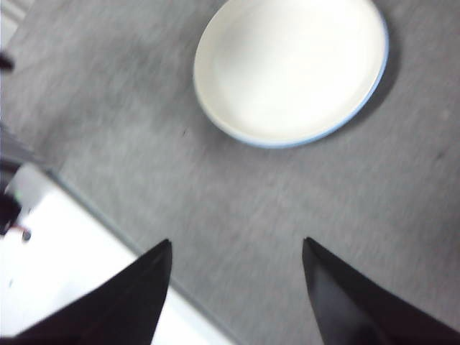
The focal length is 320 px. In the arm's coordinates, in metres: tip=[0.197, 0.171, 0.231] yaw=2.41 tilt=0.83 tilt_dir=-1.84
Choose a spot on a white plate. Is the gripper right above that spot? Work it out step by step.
White plate: at (286, 68)
Where the gripper would land: (333, 274)
Gap right in the picture ≈ -0.030 m
Gap up in the picture ≈ 0.223 m
Picture right, in the arm's axes = (cos(yaw), sin(yaw)) = (cos(2.41), sin(2.41)) = (-0.744, 0.668)
Picture up, in the arm's axes = (-sin(yaw), cos(yaw)) = (-0.668, -0.744)
Move = gap right * picture right + gap up * picture up = -0.030 * (-0.744, 0.668) + 0.223 * (-0.668, -0.744) = (-0.127, -0.186) m
New position = tip + move = (0.197, 0.171) + (-0.127, -0.186) = (0.070, -0.015) m
Length of the move = sqrt((-0.127)^2 + (-0.186)^2) = 0.225 m
Lined up (within 0.02 m)? 0.225 >= 0.02, so no
